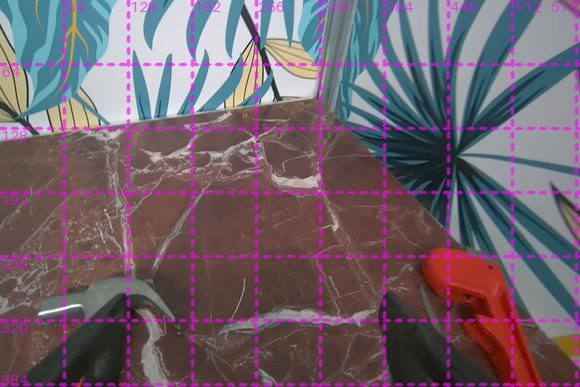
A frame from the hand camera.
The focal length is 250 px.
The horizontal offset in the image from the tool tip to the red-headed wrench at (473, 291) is 177 millimeters to the right.
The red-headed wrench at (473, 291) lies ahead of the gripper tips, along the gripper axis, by 76 millimeters.
